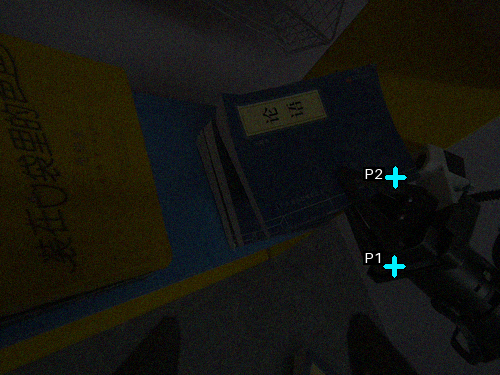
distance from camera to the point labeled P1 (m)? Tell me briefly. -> In camera coordinates, the point labeled P1 has a depth of 0.228 metres.
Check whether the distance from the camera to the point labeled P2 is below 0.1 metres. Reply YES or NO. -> NO.
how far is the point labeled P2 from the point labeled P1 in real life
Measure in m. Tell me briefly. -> From the point labeled P1 to the point labeled P2 it is 0.078 metres.
